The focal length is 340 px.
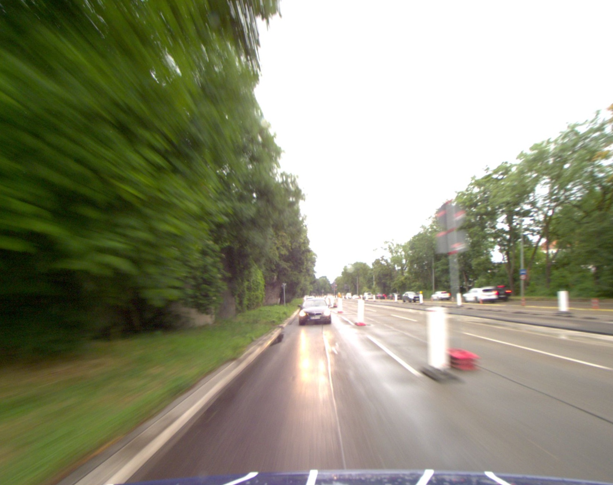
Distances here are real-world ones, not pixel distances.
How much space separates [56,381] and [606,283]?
36.6 metres

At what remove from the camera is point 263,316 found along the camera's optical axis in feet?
66.2

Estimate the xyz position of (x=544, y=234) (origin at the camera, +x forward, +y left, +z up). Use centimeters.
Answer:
(4019, -2795, 76)

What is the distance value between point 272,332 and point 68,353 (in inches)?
373

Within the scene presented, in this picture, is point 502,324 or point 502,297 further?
point 502,297

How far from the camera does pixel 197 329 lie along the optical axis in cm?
1420

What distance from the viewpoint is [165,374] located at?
6039 millimetres

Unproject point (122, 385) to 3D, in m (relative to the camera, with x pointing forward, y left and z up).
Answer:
(5.17, 2.91, -2.25)

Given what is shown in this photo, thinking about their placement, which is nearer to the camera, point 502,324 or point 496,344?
point 496,344

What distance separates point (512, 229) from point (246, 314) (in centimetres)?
3694

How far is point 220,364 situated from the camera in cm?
707

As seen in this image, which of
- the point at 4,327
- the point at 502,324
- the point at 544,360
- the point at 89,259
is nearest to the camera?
the point at 89,259

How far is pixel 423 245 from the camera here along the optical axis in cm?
6411

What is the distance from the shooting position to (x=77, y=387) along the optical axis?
199 inches

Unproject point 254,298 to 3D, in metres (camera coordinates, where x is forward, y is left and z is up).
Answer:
(28.52, 4.37, -4.78)

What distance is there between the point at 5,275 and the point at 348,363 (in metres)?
6.62

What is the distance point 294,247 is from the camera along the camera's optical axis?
139ft

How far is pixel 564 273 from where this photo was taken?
3511 cm

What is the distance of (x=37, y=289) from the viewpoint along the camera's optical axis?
4.95 meters

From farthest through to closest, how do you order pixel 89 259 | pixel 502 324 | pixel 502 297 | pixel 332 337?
pixel 502 297 > pixel 502 324 > pixel 332 337 > pixel 89 259

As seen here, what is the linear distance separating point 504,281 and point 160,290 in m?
48.6

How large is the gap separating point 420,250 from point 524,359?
59.0 meters
